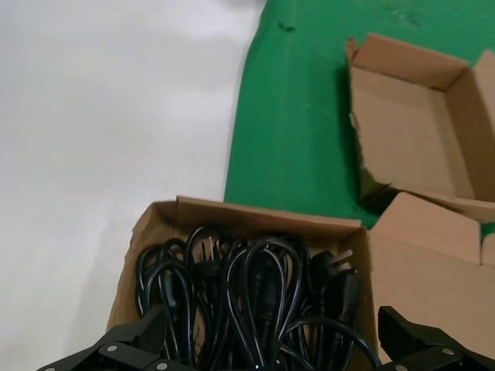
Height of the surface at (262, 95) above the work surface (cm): 0.0
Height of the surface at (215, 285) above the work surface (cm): 2.9
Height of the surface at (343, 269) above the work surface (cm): 4.9
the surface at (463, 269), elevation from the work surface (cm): 2.0
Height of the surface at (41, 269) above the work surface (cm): 0.0
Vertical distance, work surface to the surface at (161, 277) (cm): 3.6
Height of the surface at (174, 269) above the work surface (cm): 3.4
